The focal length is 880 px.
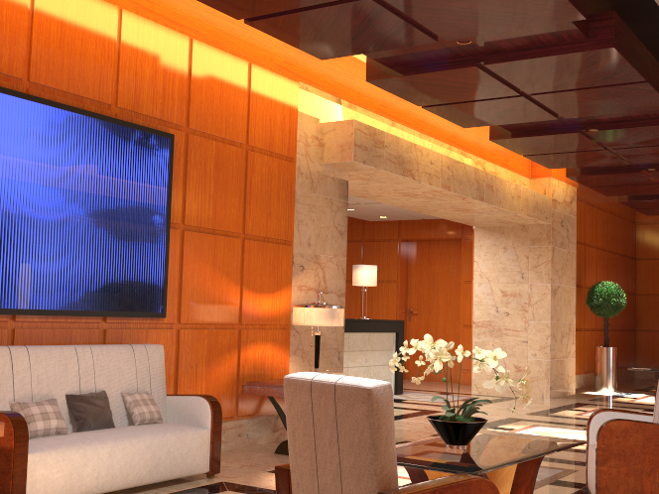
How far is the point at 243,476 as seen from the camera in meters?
6.41

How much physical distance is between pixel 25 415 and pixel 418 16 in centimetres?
368

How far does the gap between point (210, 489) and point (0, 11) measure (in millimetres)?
3436

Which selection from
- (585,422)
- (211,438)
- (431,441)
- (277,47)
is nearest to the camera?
(431,441)

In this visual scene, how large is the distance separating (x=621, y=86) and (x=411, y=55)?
76.9 inches

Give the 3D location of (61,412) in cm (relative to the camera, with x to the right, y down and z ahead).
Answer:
(-172, 106, 561)

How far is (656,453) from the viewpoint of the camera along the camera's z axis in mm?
5492

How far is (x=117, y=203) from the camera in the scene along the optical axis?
21.1 ft

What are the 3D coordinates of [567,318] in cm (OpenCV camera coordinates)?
(392, 119, 1458)

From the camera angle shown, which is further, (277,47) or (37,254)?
(277,47)

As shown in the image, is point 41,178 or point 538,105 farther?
point 538,105

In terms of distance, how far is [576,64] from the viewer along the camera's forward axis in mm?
7163

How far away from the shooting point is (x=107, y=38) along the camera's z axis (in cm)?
644

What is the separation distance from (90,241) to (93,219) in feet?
0.52

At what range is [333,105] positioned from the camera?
9.18 m

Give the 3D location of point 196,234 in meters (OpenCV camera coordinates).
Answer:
(-1.10, -0.10, 7.24)

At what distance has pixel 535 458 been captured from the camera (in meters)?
5.06

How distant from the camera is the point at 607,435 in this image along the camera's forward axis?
5554mm

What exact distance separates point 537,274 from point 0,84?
1010cm

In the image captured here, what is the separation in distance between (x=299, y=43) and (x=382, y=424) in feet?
14.0

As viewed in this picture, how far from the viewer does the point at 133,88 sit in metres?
6.65

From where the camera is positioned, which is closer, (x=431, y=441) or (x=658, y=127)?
(x=431, y=441)

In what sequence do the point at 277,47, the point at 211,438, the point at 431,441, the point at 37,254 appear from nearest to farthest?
the point at 431,441 < the point at 37,254 < the point at 211,438 < the point at 277,47
